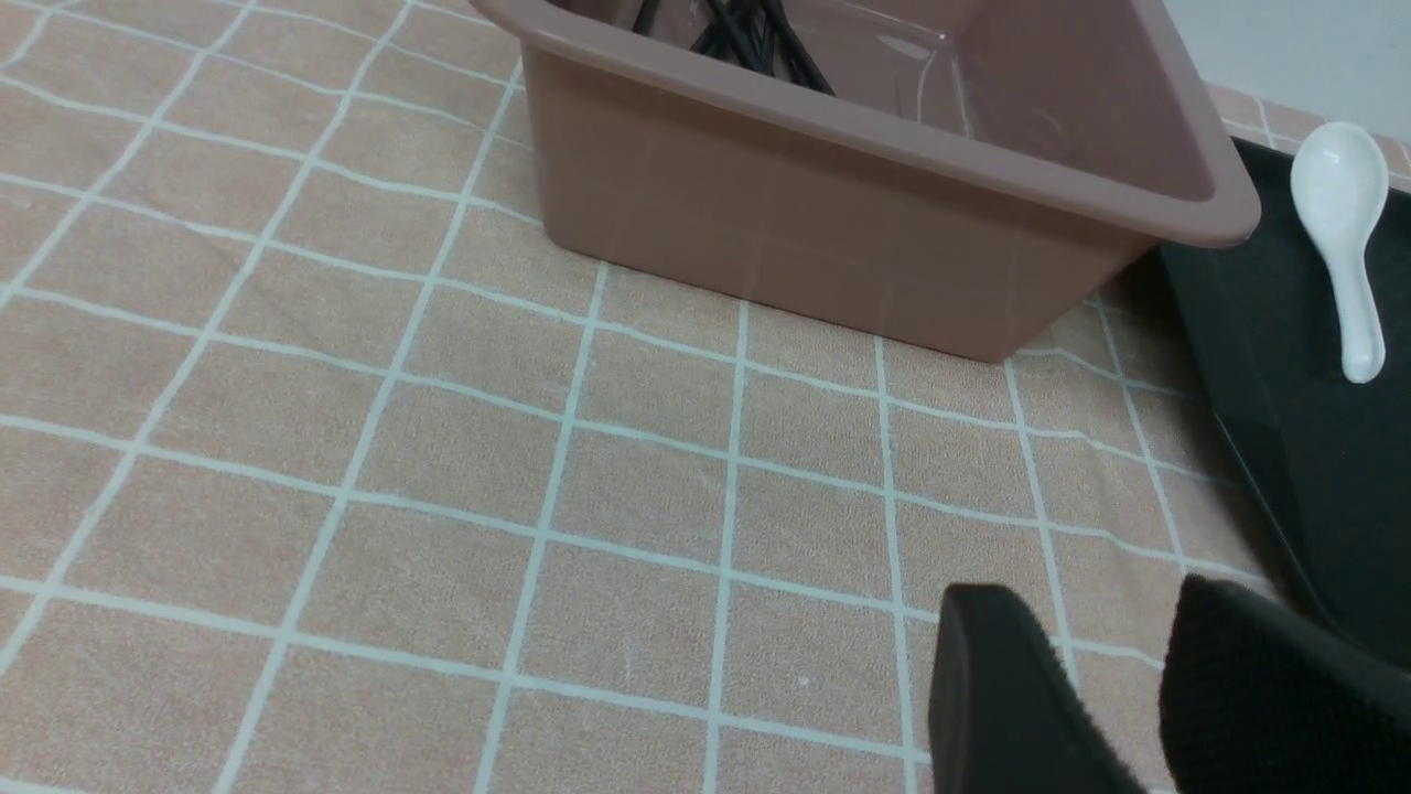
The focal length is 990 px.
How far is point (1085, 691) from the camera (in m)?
0.260
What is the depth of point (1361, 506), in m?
0.344
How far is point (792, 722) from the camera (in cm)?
22.9
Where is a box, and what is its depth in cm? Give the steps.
Location: (827, 242)
Opposite edges: (536, 181), (1251, 181)
Size in pixels = 1251 - 536 = 715 px
Real size: about 19.3 cm
Depth = focal length * real size / size in pixels = 990 * 19.3 / 715 = 26.7 cm
